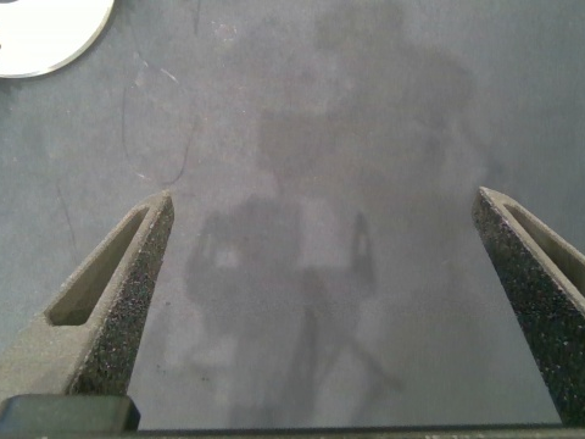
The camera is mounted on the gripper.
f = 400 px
Seen from the camera, the surface at <477, 204> lies at a depth of 122 millimetres.
The real-world distance between the surface at <477, 204> and the surface at <330, 149> is approximately 163 millimetres.
The camera's distance to the surface at <92, 276> comes out to 90 millimetres.
From the lens, the surface at <330, 149> is about 275 millimetres away.
